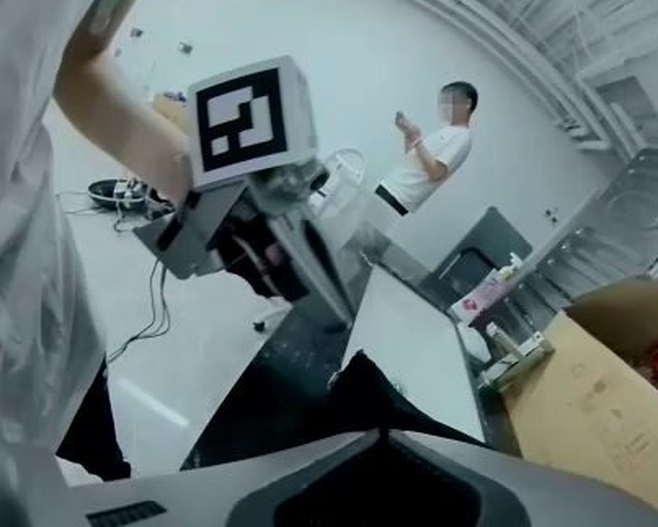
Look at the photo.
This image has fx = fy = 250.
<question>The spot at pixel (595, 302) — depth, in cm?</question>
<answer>34.0 centimeters</answer>
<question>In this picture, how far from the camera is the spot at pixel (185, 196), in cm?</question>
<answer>14.8 centimeters</answer>
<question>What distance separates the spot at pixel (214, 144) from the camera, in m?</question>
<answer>0.132 meters</answer>
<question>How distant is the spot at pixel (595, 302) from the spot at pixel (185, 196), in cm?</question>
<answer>69.6 centimeters</answer>
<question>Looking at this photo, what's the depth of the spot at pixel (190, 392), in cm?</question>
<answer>91.4 centimeters</answer>
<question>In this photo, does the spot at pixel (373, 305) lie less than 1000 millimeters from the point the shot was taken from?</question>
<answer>yes</answer>
